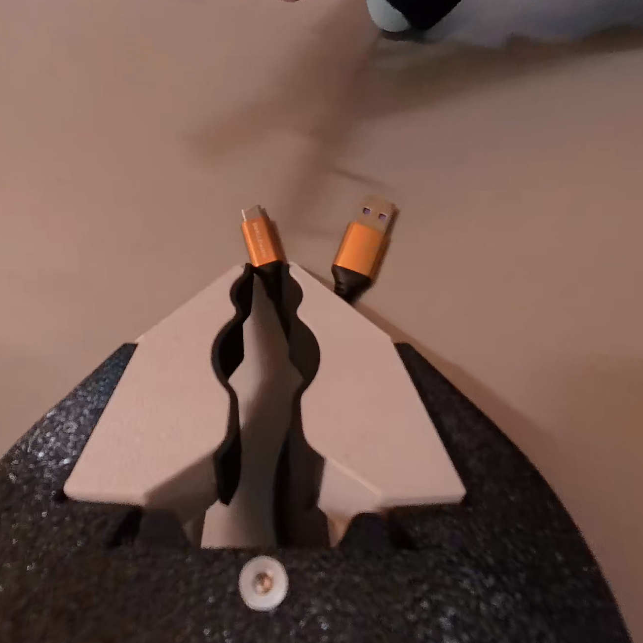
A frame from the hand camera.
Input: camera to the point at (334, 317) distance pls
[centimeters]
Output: 10.8 cm.
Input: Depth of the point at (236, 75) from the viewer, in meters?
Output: 0.179 m.
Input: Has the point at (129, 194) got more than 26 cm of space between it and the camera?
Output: Nope.
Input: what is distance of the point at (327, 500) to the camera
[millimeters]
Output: 73 mm.
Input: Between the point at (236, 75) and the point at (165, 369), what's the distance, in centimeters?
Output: 15.8 cm.
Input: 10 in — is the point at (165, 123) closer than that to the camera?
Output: Yep.
